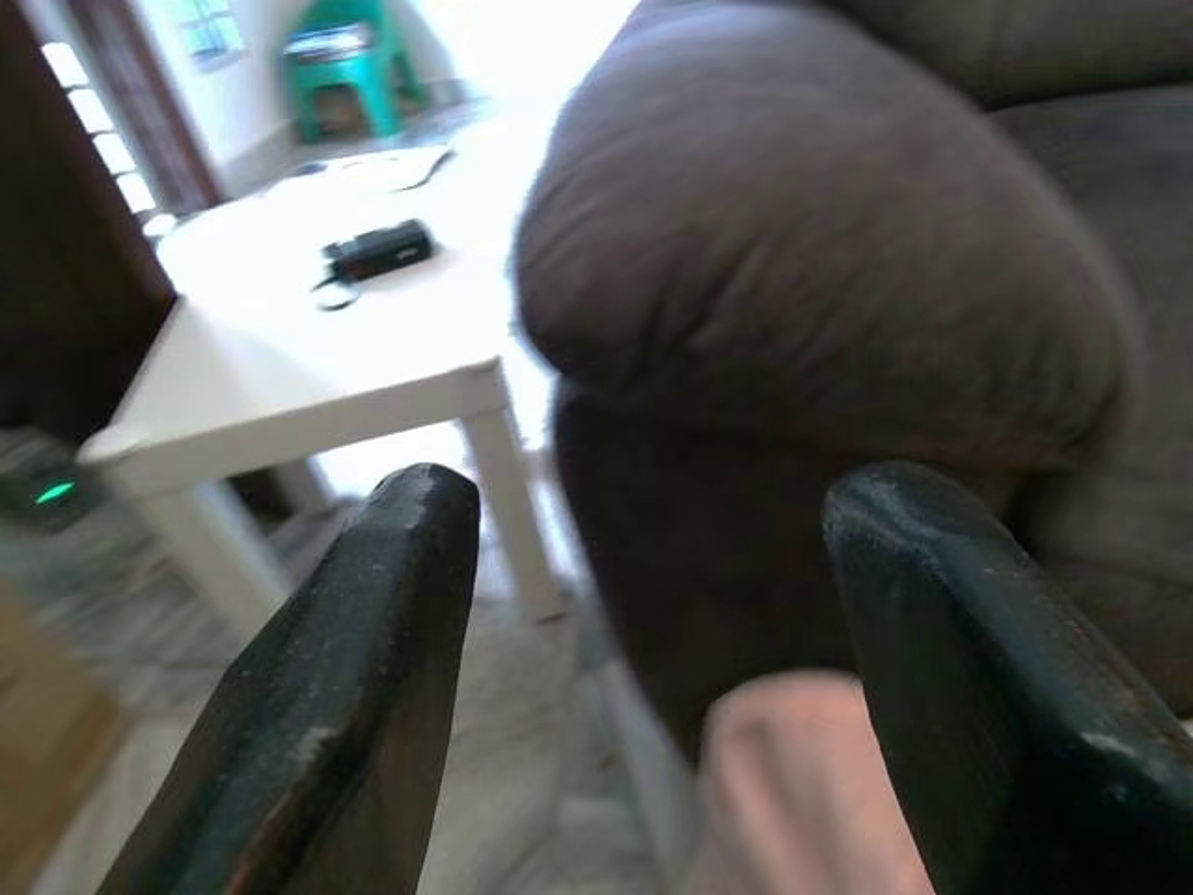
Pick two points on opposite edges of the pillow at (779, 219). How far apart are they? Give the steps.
Physical size: about 23.0 cm
Opposite edges: (539, 177), (1121, 280)
Size in pixels = sqrt((1121 - 539)^2 + (280 - 177)^2) = 591 px
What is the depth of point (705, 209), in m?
0.257
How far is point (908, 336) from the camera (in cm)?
25.6
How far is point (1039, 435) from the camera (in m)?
0.276
